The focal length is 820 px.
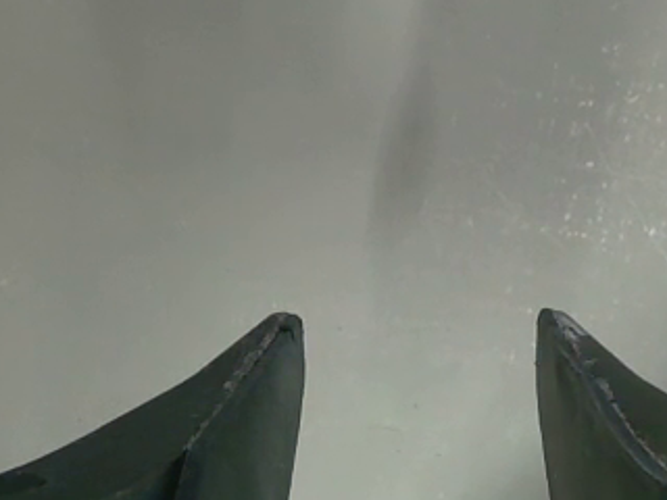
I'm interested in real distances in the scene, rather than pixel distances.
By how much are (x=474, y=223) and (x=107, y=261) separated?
8.5cm

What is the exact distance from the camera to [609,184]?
0.186 m

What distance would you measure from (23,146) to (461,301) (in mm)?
105

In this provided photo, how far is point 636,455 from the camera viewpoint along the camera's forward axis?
81mm

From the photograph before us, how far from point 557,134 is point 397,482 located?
103mm

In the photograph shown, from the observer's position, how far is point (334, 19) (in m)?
0.170

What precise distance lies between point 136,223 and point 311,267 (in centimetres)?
4.1

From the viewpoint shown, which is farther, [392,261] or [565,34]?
[392,261]

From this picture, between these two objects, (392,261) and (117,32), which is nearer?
(117,32)

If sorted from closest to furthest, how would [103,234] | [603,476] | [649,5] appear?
[603,476]
[649,5]
[103,234]

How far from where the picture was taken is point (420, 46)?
173 millimetres

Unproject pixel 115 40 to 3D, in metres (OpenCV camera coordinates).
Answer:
(-0.045, -0.043, 0.172)

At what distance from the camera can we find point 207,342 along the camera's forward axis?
0.201 m

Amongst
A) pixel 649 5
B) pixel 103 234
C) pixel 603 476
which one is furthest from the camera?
pixel 103 234

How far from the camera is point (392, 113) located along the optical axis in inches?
7.02

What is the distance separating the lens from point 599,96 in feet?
0.582

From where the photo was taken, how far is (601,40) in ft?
0.564

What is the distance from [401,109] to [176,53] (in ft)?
0.161

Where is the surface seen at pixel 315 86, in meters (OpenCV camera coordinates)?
(-0.004, -0.035, 0.176)

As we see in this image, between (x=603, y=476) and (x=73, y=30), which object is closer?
(x=603, y=476)

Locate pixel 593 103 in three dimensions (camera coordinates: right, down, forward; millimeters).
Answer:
(58, -33, 178)

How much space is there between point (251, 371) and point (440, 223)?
8.8 cm

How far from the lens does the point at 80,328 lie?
199 millimetres
